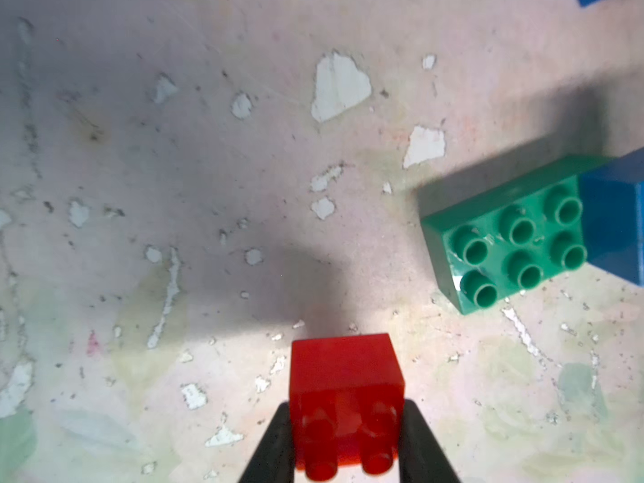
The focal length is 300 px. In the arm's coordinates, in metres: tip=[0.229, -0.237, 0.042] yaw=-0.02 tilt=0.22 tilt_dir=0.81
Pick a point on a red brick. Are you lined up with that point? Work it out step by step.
Red brick: pixel (345, 379)
Spot straight below the gripper: (346, 404)
Offset right in the picture ≈ -0.001 m
Offset up in the picture ≈ 0.014 m
Picture right, in the arm's axes = (cos(yaw), sin(yaw)) = (cos(-0.02), sin(-0.02)) = (1.000, -0.020)
Picture up, in the arm's axes = (-sin(yaw), cos(yaw)) = (0.020, 1.000)
Move = offset right * picture right + offset up * picture up = -0.001 * (1.000, -0.020) + 0.014 * (0.020, 1.000) = (-0.001, 0.014) m
New position = tip + move = (0.229, -0.237) + (-0.001, 0.014) = (0.228, -0.223) m
Distance to move = sqrt((-0.001)^2 + 0.014^2) = 0.014 m
Lined up (within 0.02 m)? 0.014 < 0.02, so yes
